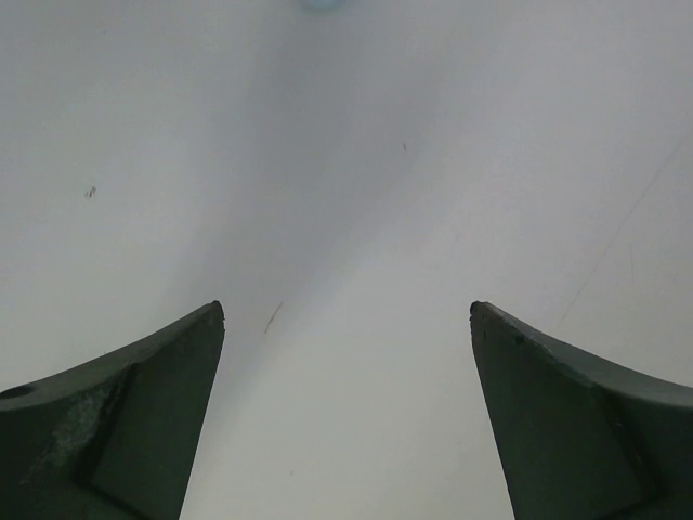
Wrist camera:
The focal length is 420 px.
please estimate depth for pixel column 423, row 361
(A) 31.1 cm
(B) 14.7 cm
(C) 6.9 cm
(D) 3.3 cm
(A)
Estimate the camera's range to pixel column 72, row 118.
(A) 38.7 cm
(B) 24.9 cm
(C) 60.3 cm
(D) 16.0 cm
(B)
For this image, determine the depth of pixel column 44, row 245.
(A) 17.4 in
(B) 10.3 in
(B)
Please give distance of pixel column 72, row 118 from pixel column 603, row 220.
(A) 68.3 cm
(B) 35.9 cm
(B)
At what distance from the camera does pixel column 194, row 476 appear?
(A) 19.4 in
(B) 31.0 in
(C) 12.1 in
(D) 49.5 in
(C)
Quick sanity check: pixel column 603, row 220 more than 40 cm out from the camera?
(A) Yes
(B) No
(B)
